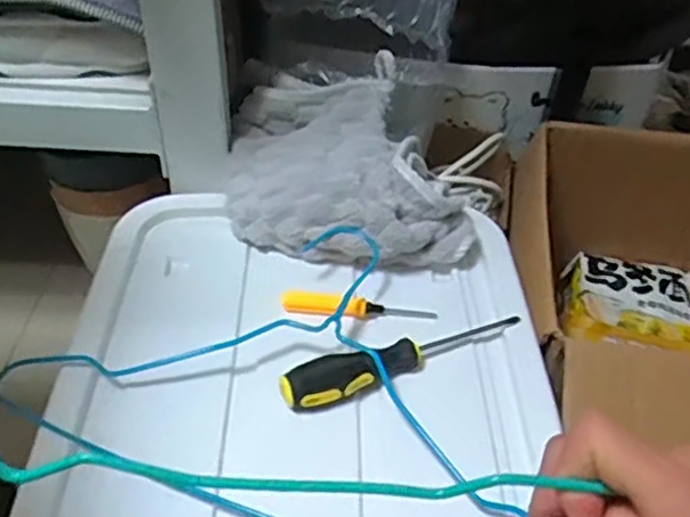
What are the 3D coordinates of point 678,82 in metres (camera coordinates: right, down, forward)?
(0.643, -0.339, 1.367)

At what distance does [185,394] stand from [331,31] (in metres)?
0.436

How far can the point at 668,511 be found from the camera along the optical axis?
242mm

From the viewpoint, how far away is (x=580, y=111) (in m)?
0.849

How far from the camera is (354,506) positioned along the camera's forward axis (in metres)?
0.477

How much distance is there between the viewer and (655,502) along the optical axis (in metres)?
0.244

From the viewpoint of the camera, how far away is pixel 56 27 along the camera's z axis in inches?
25.72

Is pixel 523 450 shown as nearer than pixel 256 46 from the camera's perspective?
Yes

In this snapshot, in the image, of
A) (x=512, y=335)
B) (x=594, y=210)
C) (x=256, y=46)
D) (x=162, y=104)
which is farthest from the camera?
(x=594, y=210)

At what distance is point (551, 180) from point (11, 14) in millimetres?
621

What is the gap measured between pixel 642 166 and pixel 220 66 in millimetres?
491

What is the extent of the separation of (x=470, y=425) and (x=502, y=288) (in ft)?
0.495

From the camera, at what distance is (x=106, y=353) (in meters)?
0.544

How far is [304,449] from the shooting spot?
517 mm

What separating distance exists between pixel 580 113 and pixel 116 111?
53.2 cm

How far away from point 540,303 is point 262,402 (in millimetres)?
254

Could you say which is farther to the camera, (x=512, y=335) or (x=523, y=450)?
(x=512, y=335)

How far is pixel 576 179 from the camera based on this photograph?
2.824 feet

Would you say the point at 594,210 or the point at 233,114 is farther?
the point at 594,210

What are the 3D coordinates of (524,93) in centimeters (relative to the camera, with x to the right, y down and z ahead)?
(21.2, -19.5, 83.8)

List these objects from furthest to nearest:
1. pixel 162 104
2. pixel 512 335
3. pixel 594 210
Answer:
1. pixel 594 210
2. pixel 162 104
3. pixel 512 335

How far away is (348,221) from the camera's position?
1.989ft

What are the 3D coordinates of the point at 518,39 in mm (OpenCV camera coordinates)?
(269, -340, 1098)
